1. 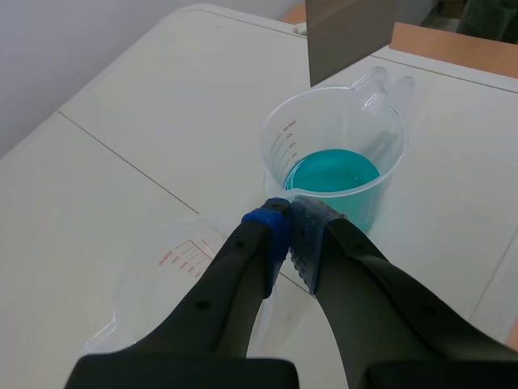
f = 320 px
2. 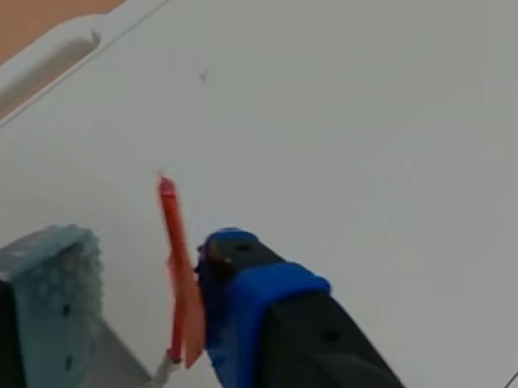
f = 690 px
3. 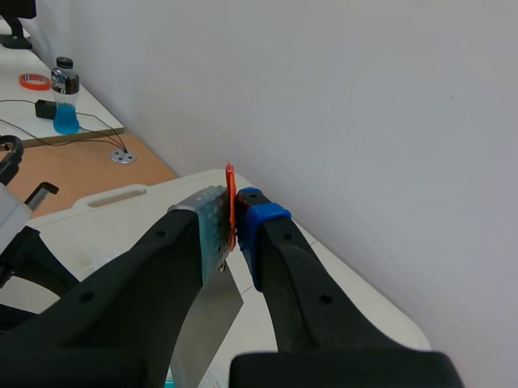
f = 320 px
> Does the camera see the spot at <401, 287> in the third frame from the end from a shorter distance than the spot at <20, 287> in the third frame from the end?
Yes.
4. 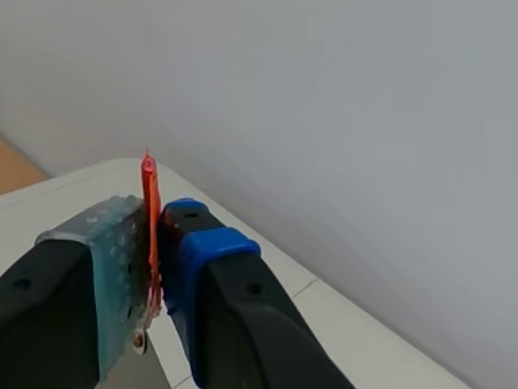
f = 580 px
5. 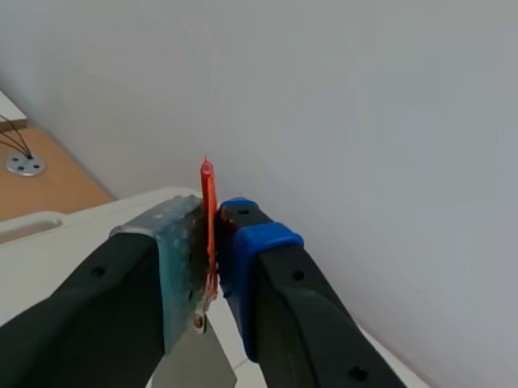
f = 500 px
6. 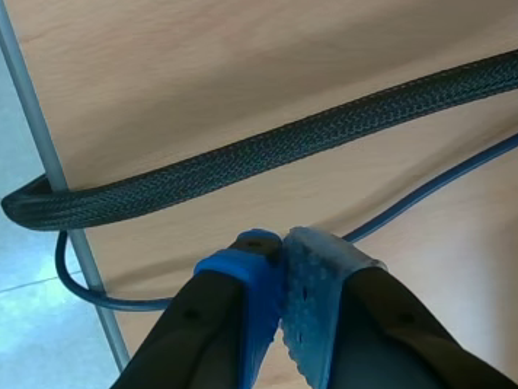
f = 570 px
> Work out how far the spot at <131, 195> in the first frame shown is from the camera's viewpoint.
Approximately 34 cm.
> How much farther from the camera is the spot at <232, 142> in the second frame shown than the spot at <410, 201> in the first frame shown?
7 cm.
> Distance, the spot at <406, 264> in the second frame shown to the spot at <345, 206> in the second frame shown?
Approximately 4 cm.
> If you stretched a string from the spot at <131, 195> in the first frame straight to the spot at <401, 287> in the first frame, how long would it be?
Approximately 32 cm.
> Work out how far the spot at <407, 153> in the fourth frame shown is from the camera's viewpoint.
Approximately 61 cm.
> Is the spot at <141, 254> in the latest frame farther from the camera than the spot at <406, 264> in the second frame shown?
No.
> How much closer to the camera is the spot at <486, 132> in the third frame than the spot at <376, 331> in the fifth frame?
23 cm.
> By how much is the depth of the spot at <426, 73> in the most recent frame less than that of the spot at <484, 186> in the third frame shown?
25 cm.
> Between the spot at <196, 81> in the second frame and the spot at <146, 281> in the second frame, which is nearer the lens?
The spot at <146, 281> in the second frame.
